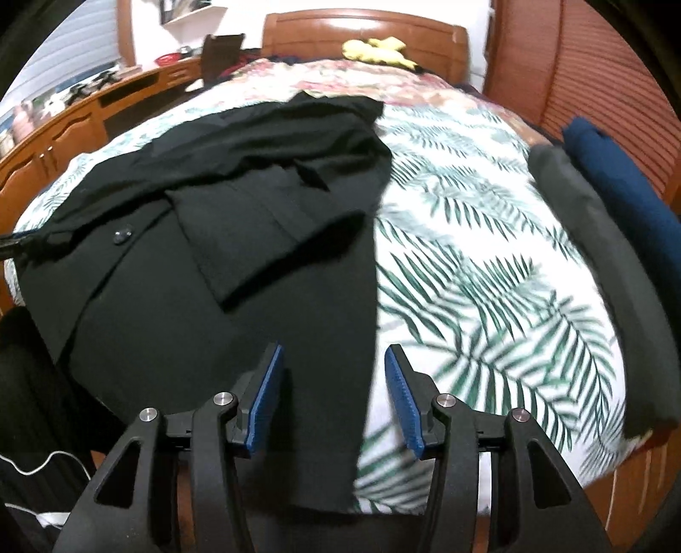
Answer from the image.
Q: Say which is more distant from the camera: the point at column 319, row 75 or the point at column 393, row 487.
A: the point at column 319, row 75
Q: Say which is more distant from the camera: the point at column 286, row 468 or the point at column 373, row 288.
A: the point at column 373, row 288
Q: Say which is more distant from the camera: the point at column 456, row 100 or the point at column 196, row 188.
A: the point at column 456, row 100
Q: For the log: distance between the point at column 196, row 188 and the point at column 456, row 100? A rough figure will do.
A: 818 mm
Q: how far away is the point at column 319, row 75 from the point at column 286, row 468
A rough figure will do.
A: 1569 mm
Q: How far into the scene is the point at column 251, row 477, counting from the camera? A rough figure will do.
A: 92 mm
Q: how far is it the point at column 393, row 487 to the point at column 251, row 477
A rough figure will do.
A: 66 mm
